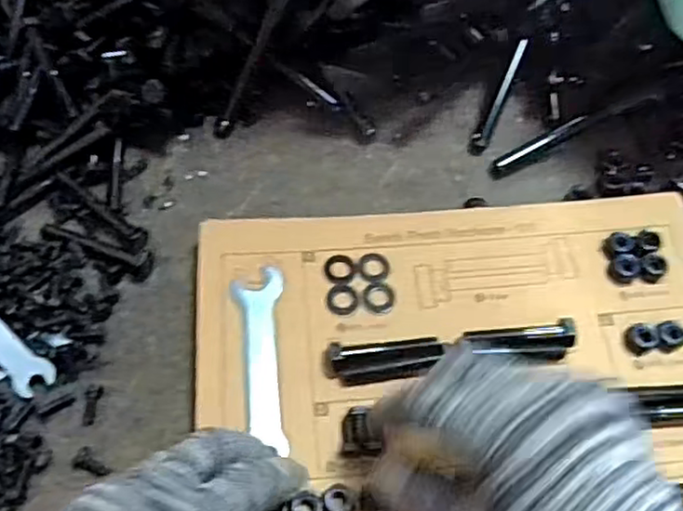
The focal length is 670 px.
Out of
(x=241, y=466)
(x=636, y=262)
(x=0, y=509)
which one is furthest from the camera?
(x=636, y=262)

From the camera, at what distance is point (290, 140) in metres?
0.473

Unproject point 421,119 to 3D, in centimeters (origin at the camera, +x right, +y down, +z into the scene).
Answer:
(5.8, -9.9, 48.6)

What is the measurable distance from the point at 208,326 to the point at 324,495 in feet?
0.363

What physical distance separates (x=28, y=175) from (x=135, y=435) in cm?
18.9

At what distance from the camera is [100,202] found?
1.419ft

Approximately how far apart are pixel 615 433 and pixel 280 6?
33.3 cm

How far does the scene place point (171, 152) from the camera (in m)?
0.459

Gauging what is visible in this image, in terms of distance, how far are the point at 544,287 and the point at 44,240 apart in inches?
12.06

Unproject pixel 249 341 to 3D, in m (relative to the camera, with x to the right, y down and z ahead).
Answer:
(-0.050, 0.047, 0.365)

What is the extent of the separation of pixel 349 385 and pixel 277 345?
0.146 ft

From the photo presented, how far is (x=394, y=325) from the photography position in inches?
14.89

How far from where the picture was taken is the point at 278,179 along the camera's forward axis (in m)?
0.452

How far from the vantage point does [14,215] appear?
0.424 meters

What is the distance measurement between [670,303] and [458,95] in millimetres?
211

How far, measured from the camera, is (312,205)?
1.448 feet

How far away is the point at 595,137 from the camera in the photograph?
0.465m

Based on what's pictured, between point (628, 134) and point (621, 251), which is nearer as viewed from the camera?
point (621, 251)

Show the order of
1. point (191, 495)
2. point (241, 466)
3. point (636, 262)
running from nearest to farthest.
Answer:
point (191, 495) < point (241, 466) < point (636, 262)

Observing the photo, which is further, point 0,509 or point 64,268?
point 64,268

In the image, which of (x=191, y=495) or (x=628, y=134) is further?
(x=628, y=134)

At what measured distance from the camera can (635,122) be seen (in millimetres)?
470

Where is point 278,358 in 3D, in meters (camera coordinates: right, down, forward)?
(-0.034, 0.055, 0.361)
